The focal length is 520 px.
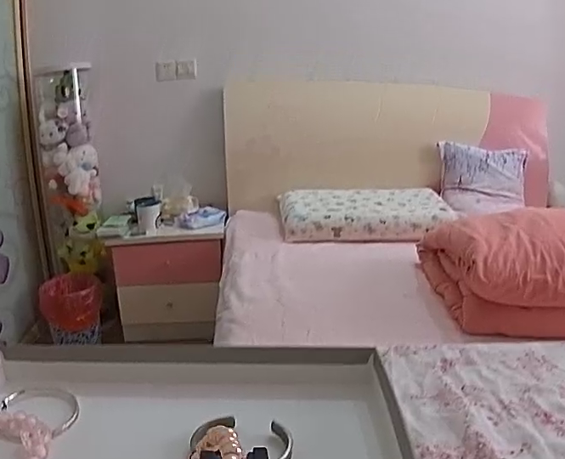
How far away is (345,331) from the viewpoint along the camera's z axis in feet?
3.907

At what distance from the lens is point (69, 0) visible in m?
2.085

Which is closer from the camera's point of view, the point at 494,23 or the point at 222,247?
the point at 222,247

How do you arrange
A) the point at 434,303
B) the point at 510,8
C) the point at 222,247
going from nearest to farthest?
the point at 434,303
the point at 222,247
the point at 510,8

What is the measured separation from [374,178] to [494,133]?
2.012ft

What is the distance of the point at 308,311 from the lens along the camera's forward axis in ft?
4.300

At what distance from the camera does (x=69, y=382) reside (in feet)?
1.310

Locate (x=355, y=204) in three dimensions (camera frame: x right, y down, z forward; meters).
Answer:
(0.279, -0.100, 2.007)

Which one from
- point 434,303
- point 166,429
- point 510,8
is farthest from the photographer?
point 510,8

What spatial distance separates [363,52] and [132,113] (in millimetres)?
1042

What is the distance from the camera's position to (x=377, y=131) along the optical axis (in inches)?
87.68

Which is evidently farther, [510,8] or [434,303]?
[510,8]

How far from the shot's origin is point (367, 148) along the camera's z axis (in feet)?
7.344

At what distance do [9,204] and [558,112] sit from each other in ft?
8.362

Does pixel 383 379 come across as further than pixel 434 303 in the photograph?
No

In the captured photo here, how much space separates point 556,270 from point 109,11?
6.610 feet

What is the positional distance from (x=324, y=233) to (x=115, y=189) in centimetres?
101.2

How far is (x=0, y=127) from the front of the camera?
1.906 metres

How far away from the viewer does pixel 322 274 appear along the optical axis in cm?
155.5

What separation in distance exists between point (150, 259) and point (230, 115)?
0.696 metres

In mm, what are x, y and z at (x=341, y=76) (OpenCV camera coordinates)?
(262, -680, 2238)

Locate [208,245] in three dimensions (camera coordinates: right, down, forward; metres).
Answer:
(-0.282, 0.058, 2.003)

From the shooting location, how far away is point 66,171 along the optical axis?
2055mm
